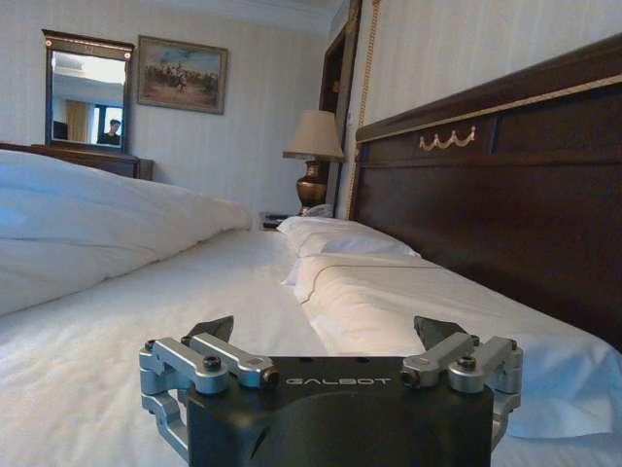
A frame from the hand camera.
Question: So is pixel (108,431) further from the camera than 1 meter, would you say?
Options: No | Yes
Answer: No

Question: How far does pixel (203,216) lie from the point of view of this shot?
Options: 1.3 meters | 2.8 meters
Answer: 1.3 meters

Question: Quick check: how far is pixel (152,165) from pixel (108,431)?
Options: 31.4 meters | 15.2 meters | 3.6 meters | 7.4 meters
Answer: 3.6 meters

